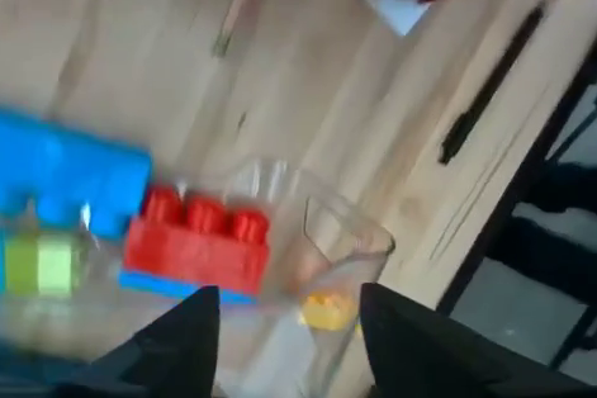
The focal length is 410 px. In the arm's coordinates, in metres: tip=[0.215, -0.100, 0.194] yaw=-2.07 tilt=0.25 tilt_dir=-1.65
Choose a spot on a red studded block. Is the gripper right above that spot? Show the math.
Red studded block: at (197, 241)
Spot straight below the gripper: (208, 192)
Error right in the picture ~ -0.012 m
Error up in the picture ~ -0.027 m
Picture right, in the arm's axes = (cos(yaw), sin(yaw)) = (cos(-2.07), sin(-2.07)) = (-0.479, -0.878)
Picture up, in the arm's axes = (-sin(yaw), cos(yaw)) = (0.878, -0.479)
Move = error right * picture right + error up * picture up = -0.012 * (-0.479, -0.878) + (-0.027) * (0.878, -0.479) = (-0.018, 0.023) m
Target = tip + move = (0.215, -0.100) + (-0.018, 0.023) = (0.197, -0.077) m
Distance to move = sqrt((-0.018)**2 + 0.023**2) = 0.029 m
Lined up (within 0.02 m)? 0.029 >= 0.02, so no
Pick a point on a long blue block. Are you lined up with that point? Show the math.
Long blue block: at (25, 160)
Spot straight below the gripper: (208, 192)
Error right in the picture ~ -0.108 m
Error up in the picture ~ 0.027 m
Picture right, in the arm's axes = (cos(yaw), sin(yaw)) = (cos(-2.07), sin(-2.07)) = (-0.479, -0.878)
Picture up, in the arm's axes = (-sin(yaw), cos(yaw)) = (0.878, -0.479)
Move = error right * picture right + error up * picture up = -0.108 * (-0.479, -0.878) + 0.027 * (0.878, -0.479) = (0.075, 0.082) m
Target = tip + move = (0.215, -0.100) + (0.075, 0.082) = (0.290, -0.018) m
Distance to move = sqrt(0.075**2 + 0.082**2) = 0.111 m
Lined up (within 0.02 m)? 0.111 >= 0.02, so no
